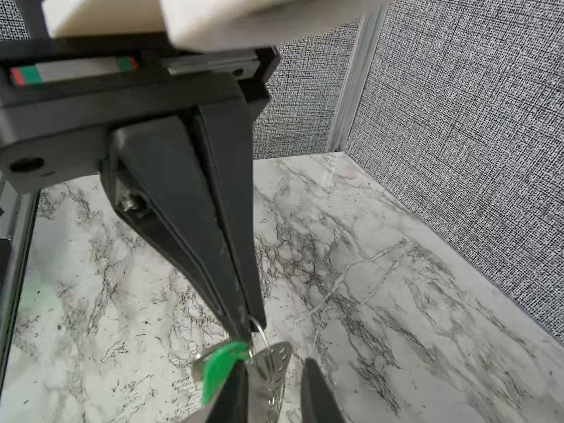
(1) How far from point (261, 300) is point (461, 94)? Answer in mm. No need to be exact.
Solution: 641mm.
(2) Could you check which is nearer to the camera, point (129, 25) or point (157, 358)?
Solution: Point (129, 25).
(3) Is point (388, 308) less than 300mm out from the lens?
Solution: Nope.
(4) Give the 3D distance separating point (129, 25) and point (424, 69). Answer in mm. No need to be exact.
Solution: 701mm.
